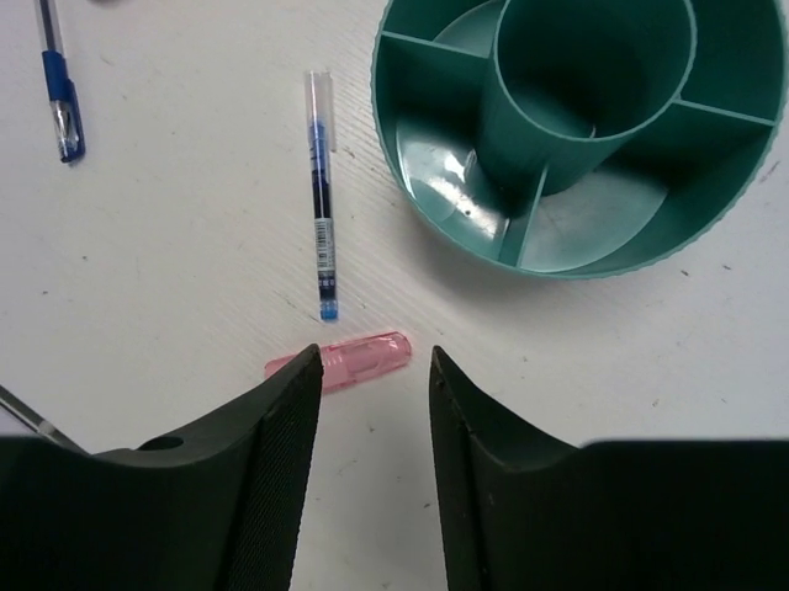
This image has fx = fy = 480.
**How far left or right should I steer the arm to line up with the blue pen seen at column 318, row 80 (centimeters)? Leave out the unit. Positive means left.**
3.9

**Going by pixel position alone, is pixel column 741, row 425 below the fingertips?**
yes

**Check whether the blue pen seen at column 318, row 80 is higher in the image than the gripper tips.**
yes

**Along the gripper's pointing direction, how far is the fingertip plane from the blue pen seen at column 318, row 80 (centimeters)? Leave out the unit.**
19.3

